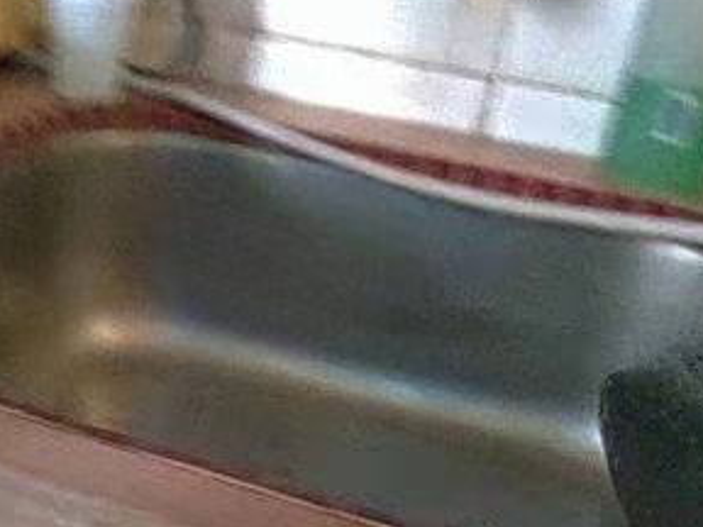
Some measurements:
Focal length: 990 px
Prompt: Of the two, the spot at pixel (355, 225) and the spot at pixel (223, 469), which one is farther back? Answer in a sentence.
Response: Of the spot at pixel (355, 225) and the spot at pixel (223, 469), the one sitting further away is the spot at pixel (355, 225).

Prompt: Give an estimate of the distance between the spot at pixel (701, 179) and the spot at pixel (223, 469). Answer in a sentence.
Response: The 3D distance between the spot at pixel (701, 179) and the spot at pixel (223, 469) comes to 39.4 centimetres.

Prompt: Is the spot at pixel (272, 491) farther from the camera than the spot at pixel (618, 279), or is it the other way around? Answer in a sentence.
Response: Looking at the spot at pixel (272, 491) and the spot at pixel (618, 279), the one further back is the spot at pixel (618, 279).

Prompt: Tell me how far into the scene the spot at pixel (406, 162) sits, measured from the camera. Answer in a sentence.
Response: As far as I can tell, the spot at pixel (406, 162) is 56.9 centimetres from the camera.

